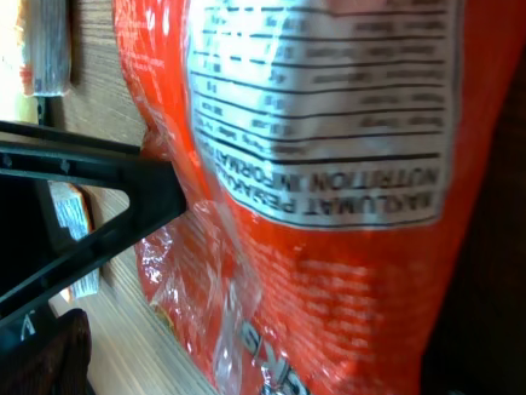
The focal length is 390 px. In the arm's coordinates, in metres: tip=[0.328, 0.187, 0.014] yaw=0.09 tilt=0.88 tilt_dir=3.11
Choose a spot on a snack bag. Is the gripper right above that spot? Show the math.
Snack bag: at (317, 76)
Where the gripper would land: (227, 328)
Gap right in the picture ≈ 0.026 m
Gap up in the picture ≈ 0.060 m
Picture right, in the arm's axes = (cos(yaw), sin(yaw)) = (cos(0.09), sin(0.09)) = (0.996, 0.090)
Picture up, in the arm's axes = (-sin(yaw), cos(yaw)) = (-0.090, 0.996)
Move = gap right × picture right + gap up × picture up = 0.026 × (0.996, 0.090) + 0.060 × (-0.090, 0.996) = (0.020, 0.062) m
New position = tip + move = (0.328, 0.187) + (0.020, 0.062) = (0.348, 0.249) m
Distance to move = √(0.020² + 0.062²) = 0.065 m
Lined up (within 0.02 m)? 0.065 ≥ 0.02, so no
